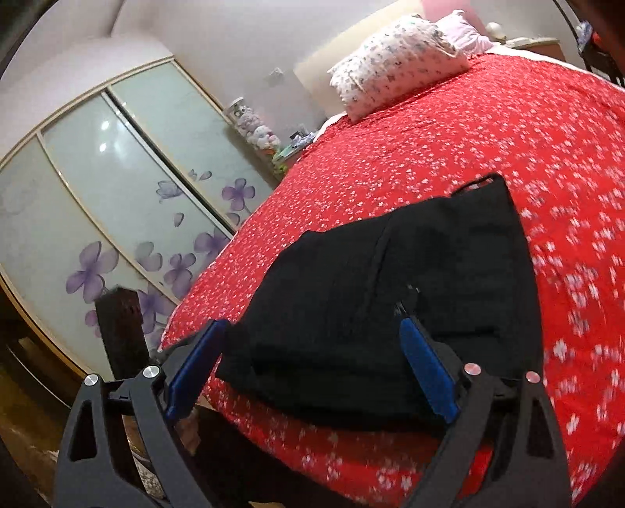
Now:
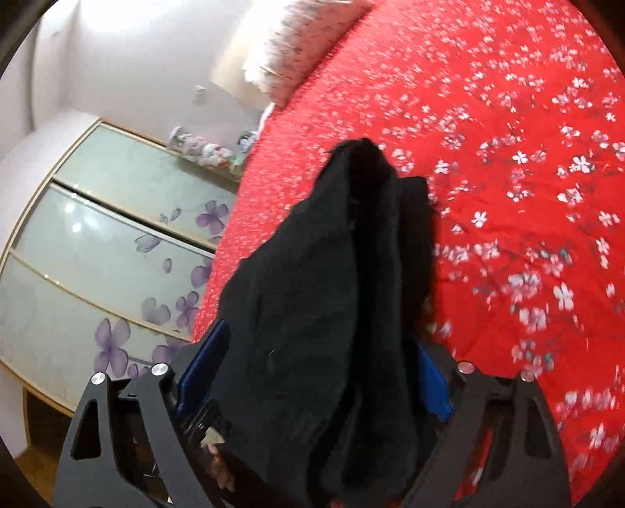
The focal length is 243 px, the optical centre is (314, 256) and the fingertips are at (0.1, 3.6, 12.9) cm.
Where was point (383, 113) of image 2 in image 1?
[478, 163]
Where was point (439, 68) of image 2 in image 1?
[529, 149]
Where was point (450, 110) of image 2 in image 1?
[534, 181]
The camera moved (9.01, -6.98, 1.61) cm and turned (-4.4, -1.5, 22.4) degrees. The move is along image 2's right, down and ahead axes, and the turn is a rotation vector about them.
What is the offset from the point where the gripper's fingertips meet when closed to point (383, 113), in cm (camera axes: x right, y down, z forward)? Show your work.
In image 1: (478, 163)
Lens distortion: too large to triangulate
Estimated depth ≈ 24.0 cm
Right of the camera ≈ 8.1 cm
Down from the camera ≈ -16.7 cm
From the fingertips = (right, down, depth) − fingertips = (8.1, -16.7, 24.0) − (0.1, 3.6, 12.9) = (8.0, -20.3, 11.1) cm
If I closed now, would that point be between the fingertips? no
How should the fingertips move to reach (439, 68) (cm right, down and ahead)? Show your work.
In image 1: (529, 149)
Lens distortion: too large to triangulate
Estimated depth ≈ 16.3 cm
Right of the camera ≈ 12.6 cm
Down from the camera ≈ -18.8 cm
From the fingertips = (right, down, depth) − fingertips = (12.6, -18.8, 16.3) − (0.1, 3.6, 12.9) = (12.5, -22.4, 3.4) cm
If I closed now, would that point be between the fingertips? no
